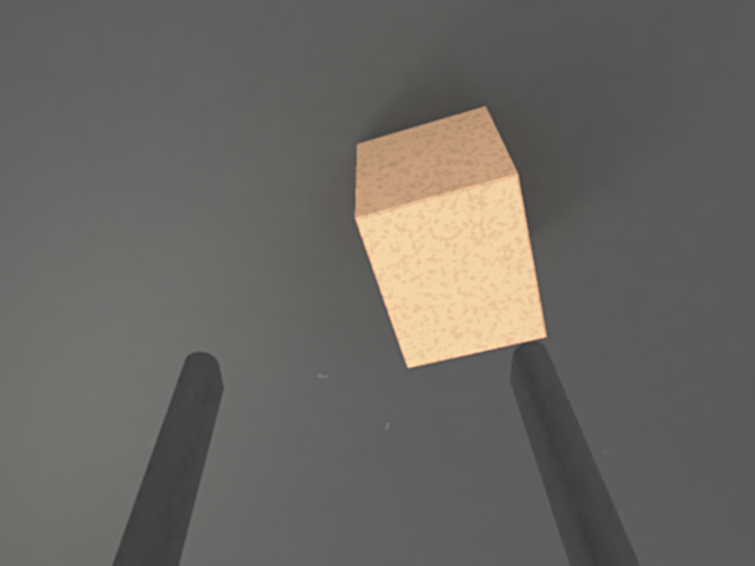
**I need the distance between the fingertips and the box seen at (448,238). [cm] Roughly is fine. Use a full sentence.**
From the fingertips, the distance to the box seen at (448,238) comes to 10 cm.

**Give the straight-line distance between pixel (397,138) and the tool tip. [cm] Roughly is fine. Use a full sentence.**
Measured at the fingertips, my distance to pixel (397,138) is 15 cm.

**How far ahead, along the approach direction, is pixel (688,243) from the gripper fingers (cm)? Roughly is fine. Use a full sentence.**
The axial distance from the jaws to pixel (688,243) is 16 cm.

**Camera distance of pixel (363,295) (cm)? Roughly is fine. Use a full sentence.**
From the look of it, pixel (363,295) is 30 cm from the camera.

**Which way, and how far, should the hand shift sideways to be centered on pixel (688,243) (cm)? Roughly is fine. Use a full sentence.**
The horizontal offset in the image from the tool tip to pixel (688,243) is 15 cm to the right.

